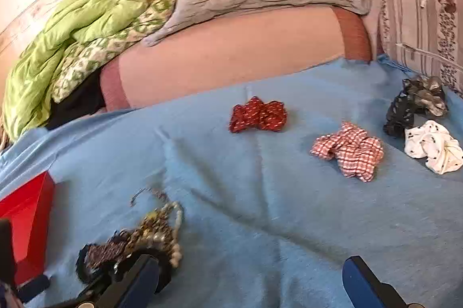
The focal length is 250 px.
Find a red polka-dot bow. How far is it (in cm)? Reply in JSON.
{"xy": [260, 115], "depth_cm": 35.6}
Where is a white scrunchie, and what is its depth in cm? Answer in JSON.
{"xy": [429, 141], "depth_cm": 23.4}
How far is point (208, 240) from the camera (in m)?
0.234
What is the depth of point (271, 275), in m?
0.192
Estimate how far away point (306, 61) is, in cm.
59.2
